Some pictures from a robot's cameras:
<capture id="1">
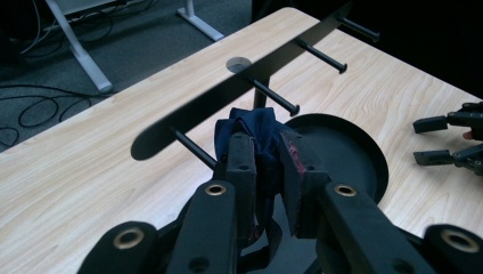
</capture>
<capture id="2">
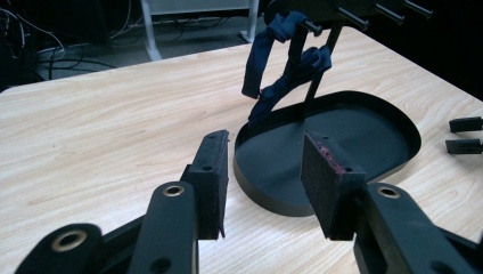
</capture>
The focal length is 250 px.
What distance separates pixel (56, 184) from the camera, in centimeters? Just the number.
29.0
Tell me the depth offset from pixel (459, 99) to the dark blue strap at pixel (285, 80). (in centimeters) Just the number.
-23.3
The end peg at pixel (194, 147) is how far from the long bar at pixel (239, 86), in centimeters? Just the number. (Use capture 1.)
6.0
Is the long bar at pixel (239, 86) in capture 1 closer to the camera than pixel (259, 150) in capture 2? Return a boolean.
True
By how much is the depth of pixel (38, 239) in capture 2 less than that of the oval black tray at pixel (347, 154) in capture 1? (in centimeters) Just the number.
10.5
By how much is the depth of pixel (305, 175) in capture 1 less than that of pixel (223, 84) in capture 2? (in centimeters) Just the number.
37.9
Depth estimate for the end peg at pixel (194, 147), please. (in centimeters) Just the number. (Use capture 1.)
13.0
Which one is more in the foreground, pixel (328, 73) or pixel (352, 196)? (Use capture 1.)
pixel (352, 196)
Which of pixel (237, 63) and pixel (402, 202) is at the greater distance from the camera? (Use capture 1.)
pixel (237, 63)
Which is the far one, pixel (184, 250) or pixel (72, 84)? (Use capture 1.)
pixel (72, 84)
